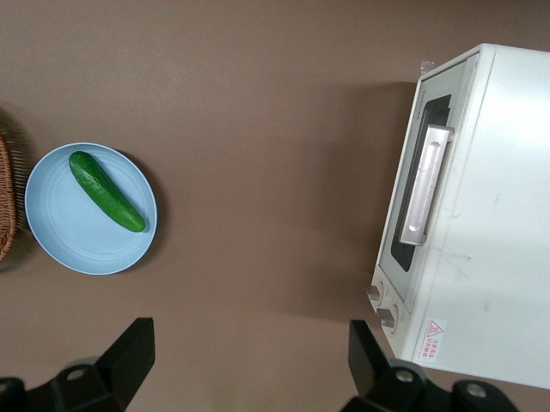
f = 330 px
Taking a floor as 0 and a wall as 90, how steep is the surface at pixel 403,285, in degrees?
87
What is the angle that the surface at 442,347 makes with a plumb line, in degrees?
90
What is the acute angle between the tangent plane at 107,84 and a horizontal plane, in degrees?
0
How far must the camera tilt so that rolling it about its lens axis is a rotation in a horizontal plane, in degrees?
10
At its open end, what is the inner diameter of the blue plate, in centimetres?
22
